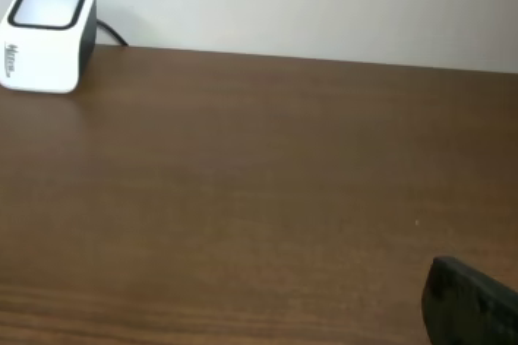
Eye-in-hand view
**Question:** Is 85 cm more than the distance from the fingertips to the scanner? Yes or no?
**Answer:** Yes

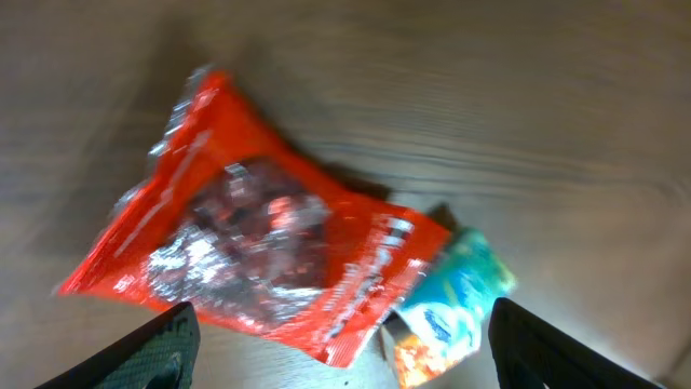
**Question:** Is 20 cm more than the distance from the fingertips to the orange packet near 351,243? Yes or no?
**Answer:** Yes

